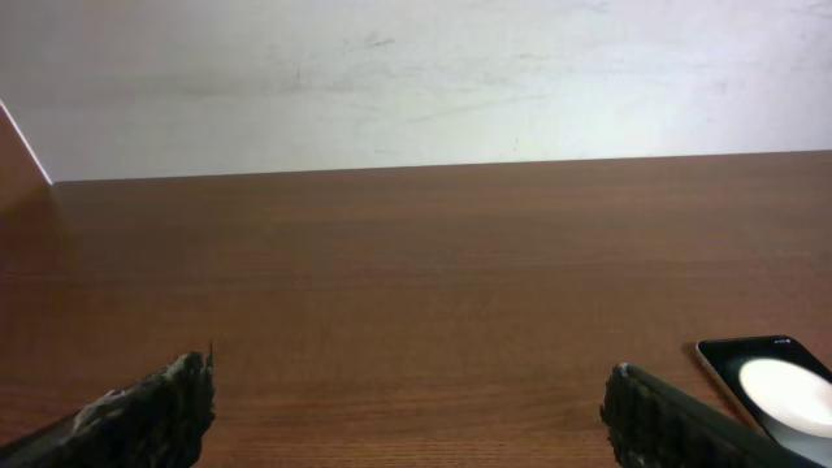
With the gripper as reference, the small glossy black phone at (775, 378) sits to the right.
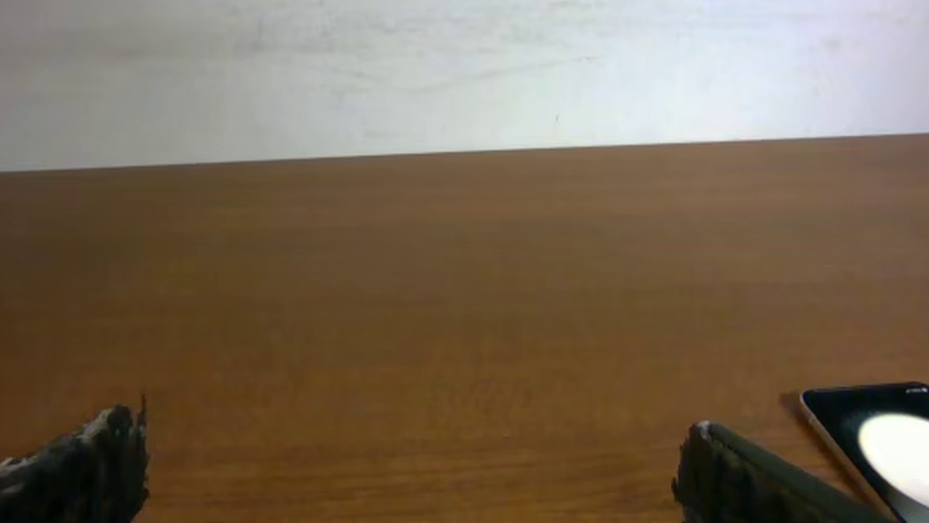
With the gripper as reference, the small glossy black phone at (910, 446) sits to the right.
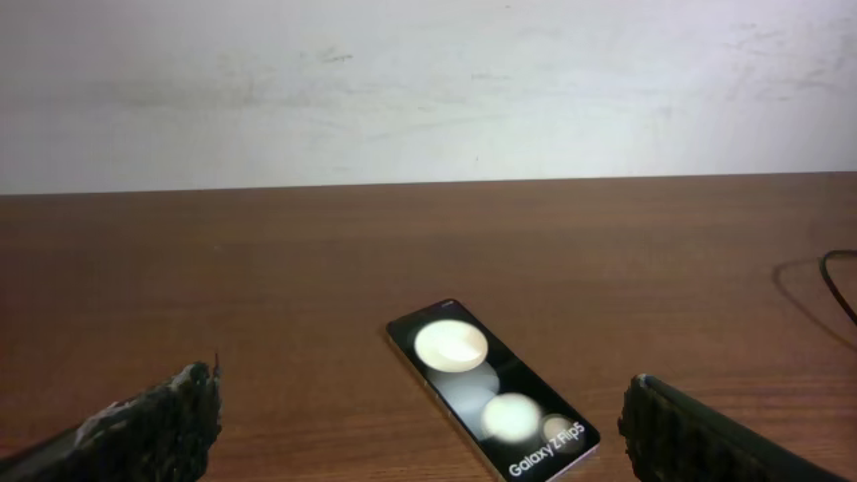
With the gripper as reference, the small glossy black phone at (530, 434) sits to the right.
